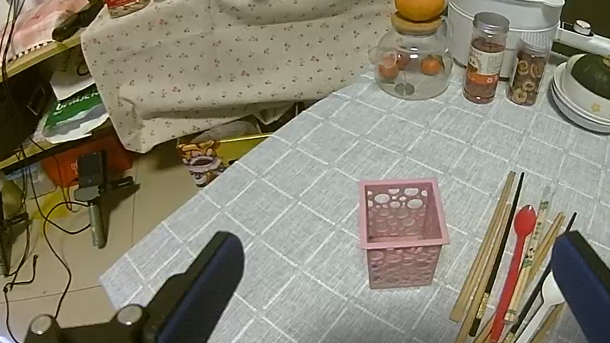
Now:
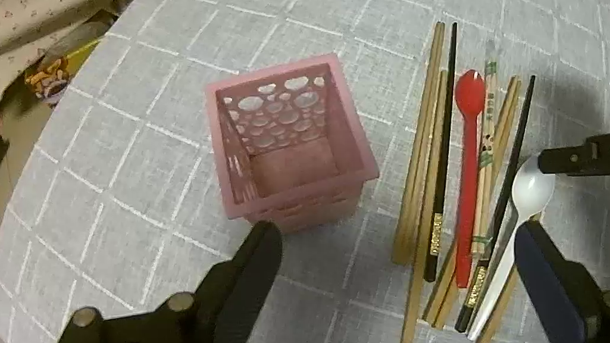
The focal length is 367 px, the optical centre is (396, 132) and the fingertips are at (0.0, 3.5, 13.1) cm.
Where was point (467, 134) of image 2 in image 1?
[517, 246]
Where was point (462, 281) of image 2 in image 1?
[495, 339]
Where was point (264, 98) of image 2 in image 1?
[390, 197]
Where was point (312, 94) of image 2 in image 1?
[419, 201]
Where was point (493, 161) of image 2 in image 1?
[532, 265]
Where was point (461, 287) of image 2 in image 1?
[493, 342]
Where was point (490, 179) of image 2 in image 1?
[527, 276]
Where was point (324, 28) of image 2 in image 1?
[431, 166]
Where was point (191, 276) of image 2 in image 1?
[307, 300]
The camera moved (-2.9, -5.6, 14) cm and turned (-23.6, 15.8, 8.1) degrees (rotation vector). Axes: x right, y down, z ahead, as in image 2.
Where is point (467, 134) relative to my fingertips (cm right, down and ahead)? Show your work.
In image 1: (517, 246)
Lens distortion: too large to triangulate
Depth: about 29.8 cm
Right of the camera = (x - centre x) * depth / focal length = (467 - 396) * 29.8 / 367 = 5.8 cm
Down from the camera = (y - centre y) * depth / focal length = (134 - 132) * 29.8 / 367 = 0.2 cm
Offset = (right, down, depth) - fingertips = (5.8, 0.2, 29.8) - (0.0, 3.5, 13.1) = (5.8, -3.3, 16.7) cm
Between the fingers? no
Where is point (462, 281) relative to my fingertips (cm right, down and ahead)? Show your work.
In image 1: (495, 339)
Lens distortion: too large to triangulate
Depth: about 24.2 cm
Right of the camera: about 4.7 cm
Down from the camera: about 10.6 cm
Offset = (right, down, depth) - fingertips = (4.7, 10.6, 24.2) - (0.0, 3.5, 13.1) = (4.7, 7.1, 11.1) cm
Between the fingers? no
